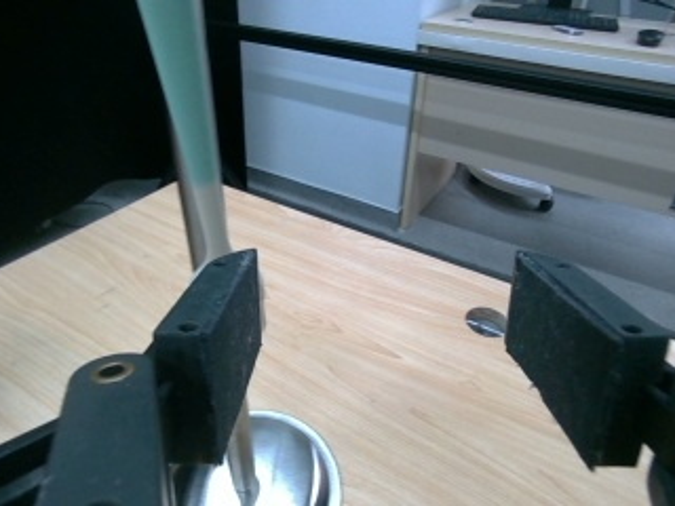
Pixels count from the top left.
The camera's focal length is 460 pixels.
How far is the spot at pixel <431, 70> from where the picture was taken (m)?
1.131 m
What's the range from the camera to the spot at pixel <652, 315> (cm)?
141.6 cm
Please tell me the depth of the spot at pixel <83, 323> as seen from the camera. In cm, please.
50.4 cm
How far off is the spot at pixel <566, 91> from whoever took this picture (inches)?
39.1 in
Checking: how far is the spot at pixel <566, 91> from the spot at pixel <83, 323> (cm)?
101.8 cm
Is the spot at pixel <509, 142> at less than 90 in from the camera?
Yes
